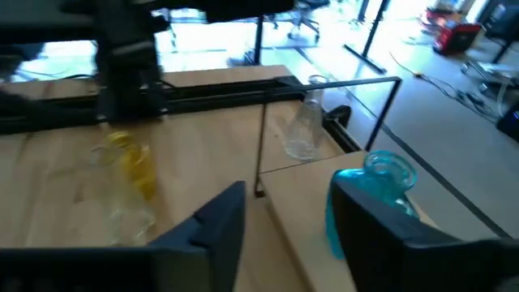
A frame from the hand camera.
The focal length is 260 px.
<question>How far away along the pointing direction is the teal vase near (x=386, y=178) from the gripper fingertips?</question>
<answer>0.118 meters.</answer>
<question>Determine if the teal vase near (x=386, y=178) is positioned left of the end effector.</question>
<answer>No.</answer>
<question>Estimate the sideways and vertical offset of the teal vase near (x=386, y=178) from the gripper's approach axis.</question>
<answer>Right by 0.101 meters, down by 0.055 meters.</answer>
